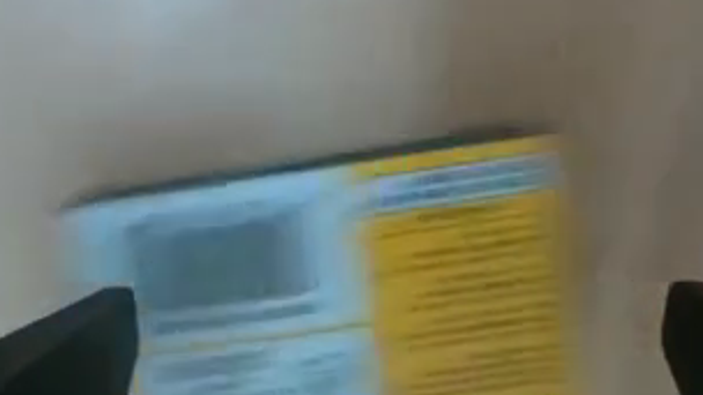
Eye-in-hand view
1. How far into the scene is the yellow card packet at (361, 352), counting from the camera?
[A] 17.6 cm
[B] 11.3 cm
[B] 11.3 cm
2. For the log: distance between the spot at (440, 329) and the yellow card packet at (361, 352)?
1.2 cm
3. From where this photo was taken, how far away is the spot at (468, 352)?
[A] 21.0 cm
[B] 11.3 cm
[B] 11.3 cm
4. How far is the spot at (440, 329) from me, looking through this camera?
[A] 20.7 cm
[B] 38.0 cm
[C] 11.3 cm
[C] 11.3 cm
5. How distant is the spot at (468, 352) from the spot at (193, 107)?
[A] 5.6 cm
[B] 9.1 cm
[A] 5.6 cm
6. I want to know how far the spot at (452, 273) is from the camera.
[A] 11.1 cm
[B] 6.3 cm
[A] 11.1 cm
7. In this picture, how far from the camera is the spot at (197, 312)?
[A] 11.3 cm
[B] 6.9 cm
[A] 11.3 cm
